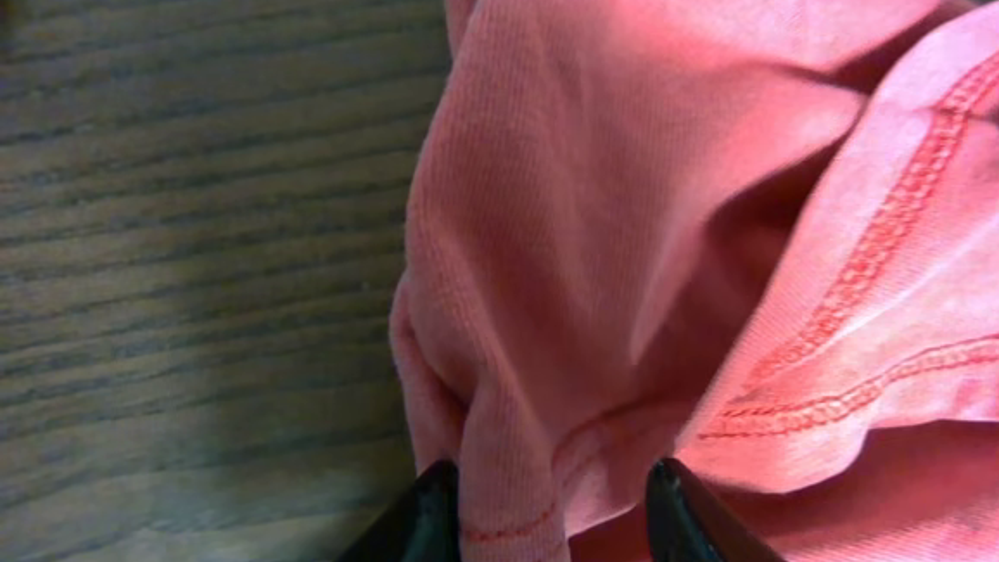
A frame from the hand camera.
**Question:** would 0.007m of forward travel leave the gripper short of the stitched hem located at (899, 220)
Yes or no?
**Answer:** Yes

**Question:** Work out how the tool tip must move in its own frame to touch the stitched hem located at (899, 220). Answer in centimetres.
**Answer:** Right: 5.8cm; up: 4.2cm; forward: 1.8cm

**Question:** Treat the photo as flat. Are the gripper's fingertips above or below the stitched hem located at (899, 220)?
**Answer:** Below

